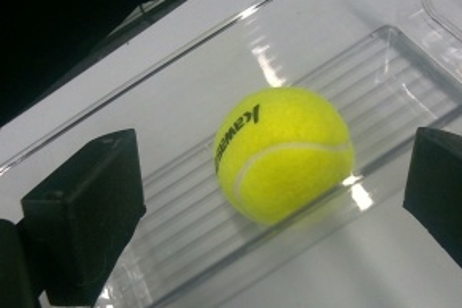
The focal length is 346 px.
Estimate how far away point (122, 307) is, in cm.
19.9
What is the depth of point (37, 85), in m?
1.14
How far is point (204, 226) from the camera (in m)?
0.21
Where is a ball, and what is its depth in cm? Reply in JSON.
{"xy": [283, 156], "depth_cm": 14.1}
